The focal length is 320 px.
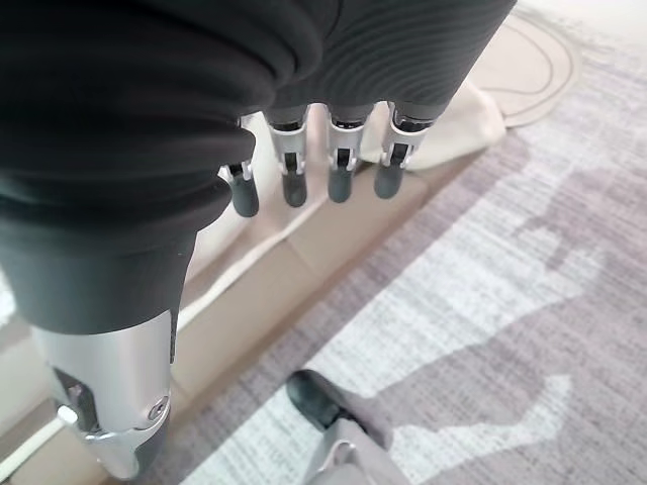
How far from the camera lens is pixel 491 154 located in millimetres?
758

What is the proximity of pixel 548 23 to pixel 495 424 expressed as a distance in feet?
3.575

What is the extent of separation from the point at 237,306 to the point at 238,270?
0.153 ft

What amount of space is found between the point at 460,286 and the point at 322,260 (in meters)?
0.360

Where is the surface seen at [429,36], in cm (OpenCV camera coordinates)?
(3.0, -5.5, 7.9)

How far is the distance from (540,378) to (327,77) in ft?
2.225

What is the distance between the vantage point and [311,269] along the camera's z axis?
0.432m

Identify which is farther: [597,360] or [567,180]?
[567,180]

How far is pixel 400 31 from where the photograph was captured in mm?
77

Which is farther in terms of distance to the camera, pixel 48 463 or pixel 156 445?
pixel 48 463

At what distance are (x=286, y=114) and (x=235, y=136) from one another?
0.064 m

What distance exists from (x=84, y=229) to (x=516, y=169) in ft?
2.898

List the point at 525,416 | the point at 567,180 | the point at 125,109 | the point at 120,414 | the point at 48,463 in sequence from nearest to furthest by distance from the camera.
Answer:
the point at 125,109, the point at 120,414, the point at 48,463, the point at 525,416, the point at 567,180

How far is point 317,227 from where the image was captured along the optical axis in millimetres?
438

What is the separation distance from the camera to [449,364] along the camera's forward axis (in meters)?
0.592

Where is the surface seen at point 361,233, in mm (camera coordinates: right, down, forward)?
(75, -35, 456)

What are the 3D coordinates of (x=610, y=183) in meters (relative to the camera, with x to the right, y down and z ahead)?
(0.668, -0.166, 0.699)

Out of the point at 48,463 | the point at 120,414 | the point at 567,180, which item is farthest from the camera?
the point at 567,180

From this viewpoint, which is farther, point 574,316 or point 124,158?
point 574,316

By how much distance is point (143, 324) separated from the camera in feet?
0.201

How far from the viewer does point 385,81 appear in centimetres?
9.8

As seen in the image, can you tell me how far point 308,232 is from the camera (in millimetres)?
434

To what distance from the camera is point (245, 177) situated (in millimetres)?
141
